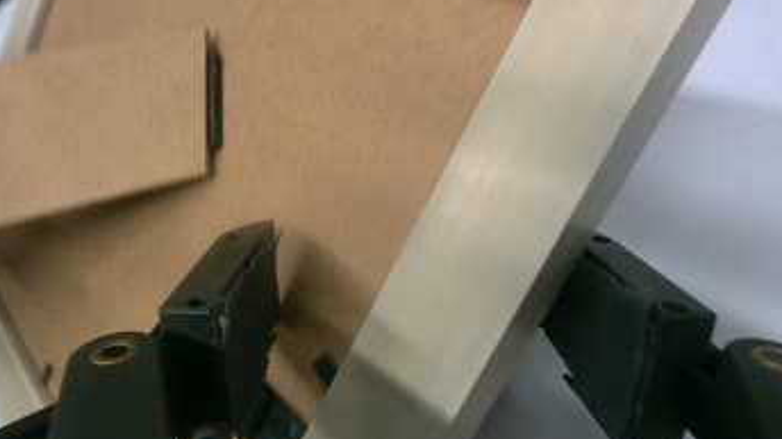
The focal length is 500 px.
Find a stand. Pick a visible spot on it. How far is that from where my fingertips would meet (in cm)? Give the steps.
Where the fingertips would meet: pixel (399, 264), depth ≈ 11.2 cm
Stand: pixel (39, 123), depth ≈ 15.6 cm
Forward = object depth − fingertip depth = 15.6 − 11.2 = 4.4 cm
Right of the fingertips ≈ -11.1 cm
Down from the fingertips ≈ -4.2 cm
Straight-line distance = √(forward² + right² + down²) = √(4.4² + (-11.1)² + (-4.2)²) = 12.7 cm
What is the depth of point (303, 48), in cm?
13.4
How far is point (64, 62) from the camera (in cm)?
15.9
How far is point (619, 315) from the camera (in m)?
0.073
